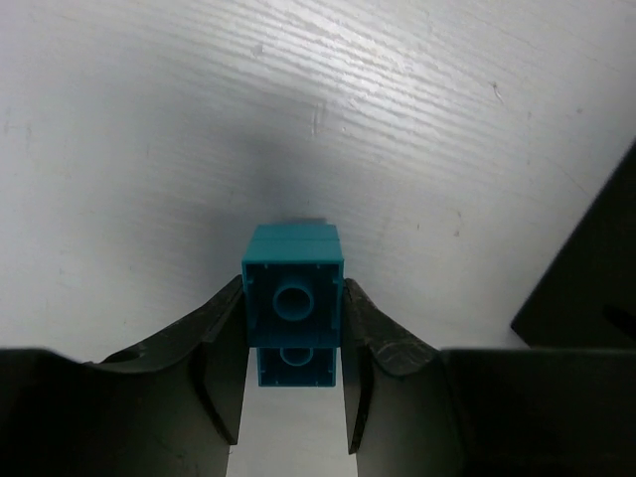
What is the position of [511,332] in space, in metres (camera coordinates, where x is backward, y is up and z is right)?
(-0.188, -0.044, 0.097)

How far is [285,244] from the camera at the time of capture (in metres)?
0.14

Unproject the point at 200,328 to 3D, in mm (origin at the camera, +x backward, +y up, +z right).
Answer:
(-93, -20, -26)

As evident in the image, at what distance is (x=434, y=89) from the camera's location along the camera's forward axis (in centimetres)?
14.9

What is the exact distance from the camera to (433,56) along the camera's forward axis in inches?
5.72

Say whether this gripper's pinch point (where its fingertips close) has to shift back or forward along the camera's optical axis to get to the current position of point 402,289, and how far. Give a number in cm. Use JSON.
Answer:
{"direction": "forward", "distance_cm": 2.8}

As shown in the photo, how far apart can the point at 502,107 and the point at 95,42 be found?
0.15m

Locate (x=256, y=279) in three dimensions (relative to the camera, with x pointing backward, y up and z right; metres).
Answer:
(-0.130, -0.012, -0.018)

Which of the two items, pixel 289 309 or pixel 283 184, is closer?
pixel 289 309

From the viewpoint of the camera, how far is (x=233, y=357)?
0.11m

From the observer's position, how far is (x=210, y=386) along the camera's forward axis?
0.276 ft

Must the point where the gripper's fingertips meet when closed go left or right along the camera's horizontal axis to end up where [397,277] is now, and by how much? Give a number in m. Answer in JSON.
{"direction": "right", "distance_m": 0.045}

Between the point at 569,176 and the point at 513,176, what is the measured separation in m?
0.03

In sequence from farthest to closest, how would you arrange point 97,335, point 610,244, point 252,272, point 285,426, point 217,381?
point 285,426, point 97,335, point 610,244, point 252,272, point 217,381

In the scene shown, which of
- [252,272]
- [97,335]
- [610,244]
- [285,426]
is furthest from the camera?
[285,426]

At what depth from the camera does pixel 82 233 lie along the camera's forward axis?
0.16 m

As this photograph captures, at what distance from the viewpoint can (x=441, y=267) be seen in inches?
6.88

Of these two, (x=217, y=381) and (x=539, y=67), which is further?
(x=539, y=67)

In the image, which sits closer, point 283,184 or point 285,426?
point 283,184

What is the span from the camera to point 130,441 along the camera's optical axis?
0.06 m

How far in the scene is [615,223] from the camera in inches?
6.04

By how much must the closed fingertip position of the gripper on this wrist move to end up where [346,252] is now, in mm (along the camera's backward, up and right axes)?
(-21, 12, 21)

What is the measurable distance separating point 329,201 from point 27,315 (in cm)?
14.6

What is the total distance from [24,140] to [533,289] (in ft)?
0.74

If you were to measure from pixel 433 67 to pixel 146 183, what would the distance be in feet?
0.40

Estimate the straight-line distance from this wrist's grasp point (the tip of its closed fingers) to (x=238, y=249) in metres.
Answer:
0.03

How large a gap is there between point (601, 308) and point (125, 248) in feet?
0.63
